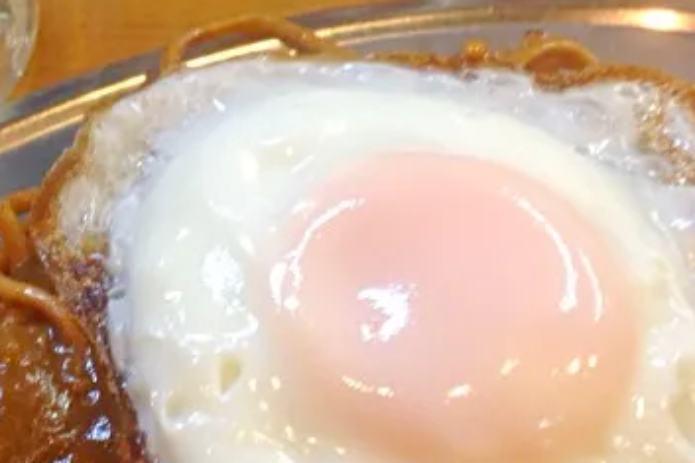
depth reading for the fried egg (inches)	11
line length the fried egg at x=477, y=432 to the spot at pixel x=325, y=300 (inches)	1
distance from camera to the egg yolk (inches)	11
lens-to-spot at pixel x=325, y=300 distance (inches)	11
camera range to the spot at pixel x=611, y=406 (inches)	11
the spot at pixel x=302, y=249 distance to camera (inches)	12
